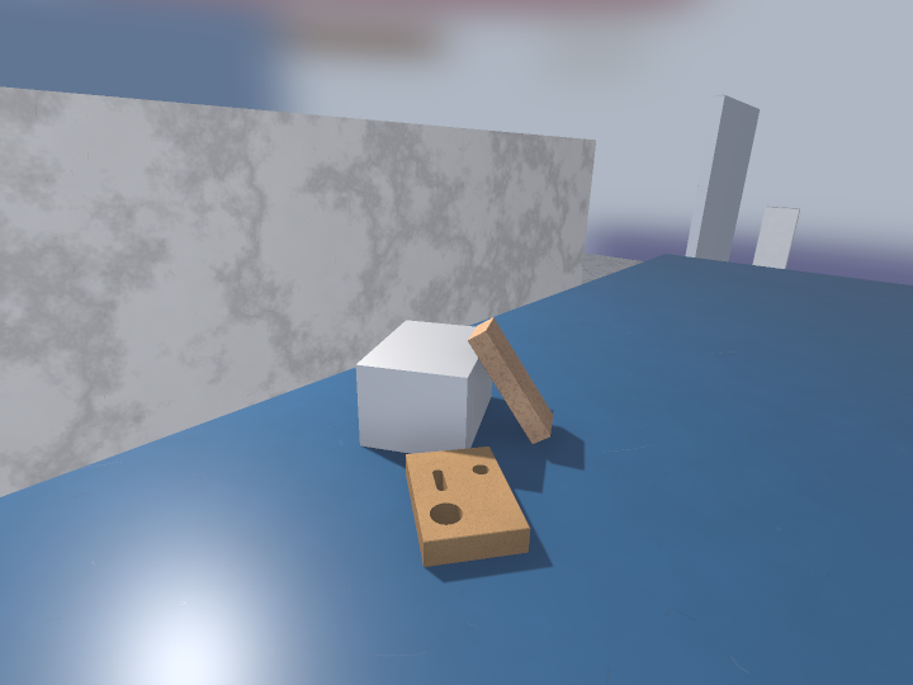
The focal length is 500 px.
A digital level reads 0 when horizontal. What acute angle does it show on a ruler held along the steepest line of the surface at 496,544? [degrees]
90
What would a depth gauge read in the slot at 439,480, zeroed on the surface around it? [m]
0.012
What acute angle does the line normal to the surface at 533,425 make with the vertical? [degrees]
89
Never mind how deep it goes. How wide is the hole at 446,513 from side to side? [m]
0.022
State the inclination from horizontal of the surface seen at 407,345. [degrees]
0
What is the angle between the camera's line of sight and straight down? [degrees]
70
